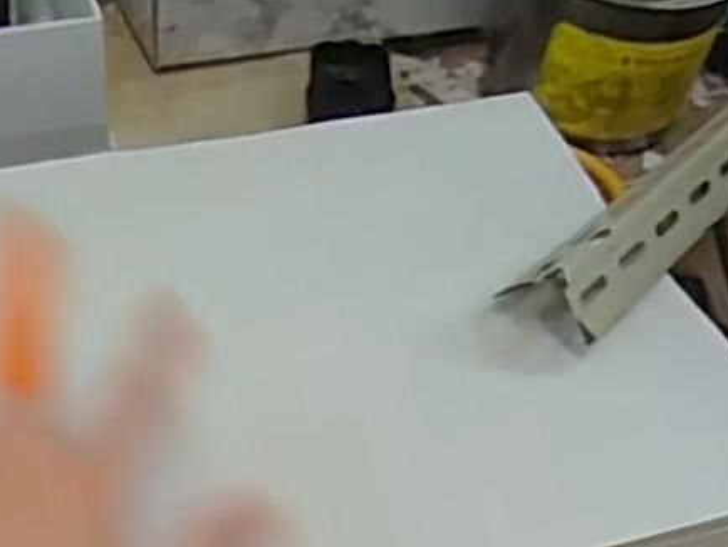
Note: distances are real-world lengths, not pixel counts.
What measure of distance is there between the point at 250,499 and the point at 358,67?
44.0cm

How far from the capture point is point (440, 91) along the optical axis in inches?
30.34

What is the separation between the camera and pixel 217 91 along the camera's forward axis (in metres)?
0.71

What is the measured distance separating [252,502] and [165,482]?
0.092ft

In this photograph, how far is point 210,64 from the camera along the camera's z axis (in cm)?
71.5

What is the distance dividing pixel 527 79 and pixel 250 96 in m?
0.19

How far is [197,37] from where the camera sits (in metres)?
0.69

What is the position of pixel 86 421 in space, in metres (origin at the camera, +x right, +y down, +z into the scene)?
(-0.083, 0.044, 0.312)

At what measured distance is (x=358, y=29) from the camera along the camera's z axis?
29.36 inches

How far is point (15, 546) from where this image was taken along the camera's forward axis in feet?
0.92

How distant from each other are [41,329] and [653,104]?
0.50 m

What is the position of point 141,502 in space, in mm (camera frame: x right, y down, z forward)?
(-65, 67, 304)

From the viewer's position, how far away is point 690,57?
0.71m

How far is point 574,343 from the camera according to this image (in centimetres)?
47.0

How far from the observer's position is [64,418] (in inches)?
12.20

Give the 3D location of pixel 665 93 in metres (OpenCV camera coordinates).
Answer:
(0.184, -0.108, 0.720)
